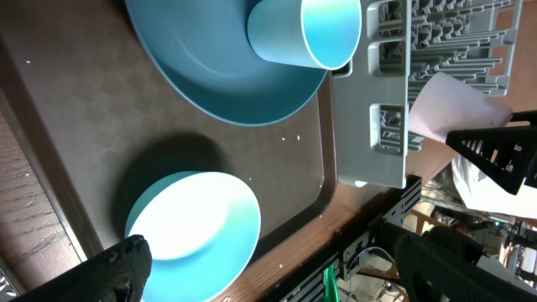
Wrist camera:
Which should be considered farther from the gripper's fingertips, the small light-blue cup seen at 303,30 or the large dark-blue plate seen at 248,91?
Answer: The large dark-blue plate.
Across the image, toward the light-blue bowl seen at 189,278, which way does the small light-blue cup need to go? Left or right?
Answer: Left.
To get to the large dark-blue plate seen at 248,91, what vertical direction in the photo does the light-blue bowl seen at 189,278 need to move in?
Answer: Up.
